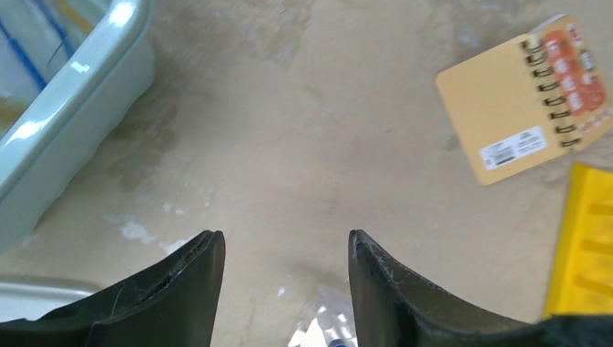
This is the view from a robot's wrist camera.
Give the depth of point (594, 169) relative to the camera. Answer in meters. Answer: 0.339 m
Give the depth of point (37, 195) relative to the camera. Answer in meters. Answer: 0.229 m
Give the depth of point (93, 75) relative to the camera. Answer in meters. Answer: 0.155 m
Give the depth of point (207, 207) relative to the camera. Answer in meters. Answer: 0.304 m
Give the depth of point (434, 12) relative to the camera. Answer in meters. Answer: 0.330 m
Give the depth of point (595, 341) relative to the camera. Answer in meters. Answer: 0.031 m
